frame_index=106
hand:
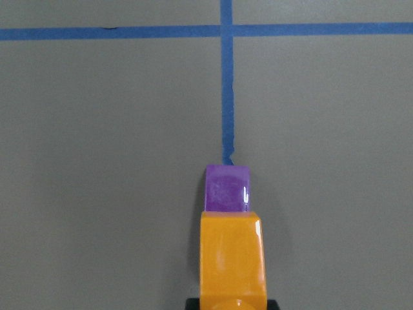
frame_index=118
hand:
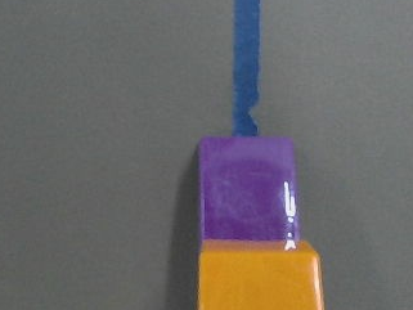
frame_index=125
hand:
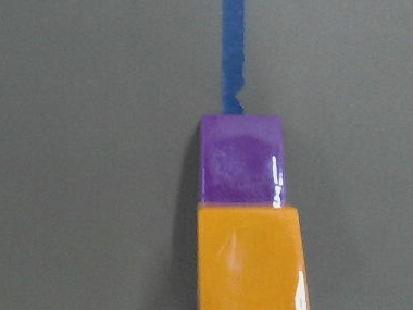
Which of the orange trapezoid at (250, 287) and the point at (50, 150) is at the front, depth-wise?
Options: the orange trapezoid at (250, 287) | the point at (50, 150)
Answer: the orange trapezoid at (250, 287)
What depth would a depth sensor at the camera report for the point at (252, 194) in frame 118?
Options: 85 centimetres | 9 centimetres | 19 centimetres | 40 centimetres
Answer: 19 centimetres
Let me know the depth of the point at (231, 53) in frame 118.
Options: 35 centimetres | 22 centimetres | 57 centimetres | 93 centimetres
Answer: 22 centimetres
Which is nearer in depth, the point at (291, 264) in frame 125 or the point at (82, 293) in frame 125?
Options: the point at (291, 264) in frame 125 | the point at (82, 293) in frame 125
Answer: the point at (291, 264) in frame 125
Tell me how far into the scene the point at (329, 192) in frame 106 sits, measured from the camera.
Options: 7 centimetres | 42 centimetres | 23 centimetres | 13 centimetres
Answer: 23 centimetres
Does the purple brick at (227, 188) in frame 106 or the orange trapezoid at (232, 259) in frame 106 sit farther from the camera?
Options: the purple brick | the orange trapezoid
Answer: the purple brick
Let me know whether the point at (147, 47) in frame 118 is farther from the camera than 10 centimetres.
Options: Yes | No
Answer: Yes
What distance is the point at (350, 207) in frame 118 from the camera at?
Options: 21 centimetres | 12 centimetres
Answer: 21 centimetres
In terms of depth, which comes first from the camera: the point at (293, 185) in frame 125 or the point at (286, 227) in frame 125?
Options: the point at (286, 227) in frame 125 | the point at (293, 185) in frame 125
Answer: the point at (286, 227) in frame 125
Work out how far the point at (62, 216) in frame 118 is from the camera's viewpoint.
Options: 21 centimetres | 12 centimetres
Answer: 21 centimetres
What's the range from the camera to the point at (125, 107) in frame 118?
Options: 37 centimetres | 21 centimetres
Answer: 21 centimetres
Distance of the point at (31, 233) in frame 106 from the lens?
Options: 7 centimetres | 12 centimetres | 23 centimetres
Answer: 23 centimetres
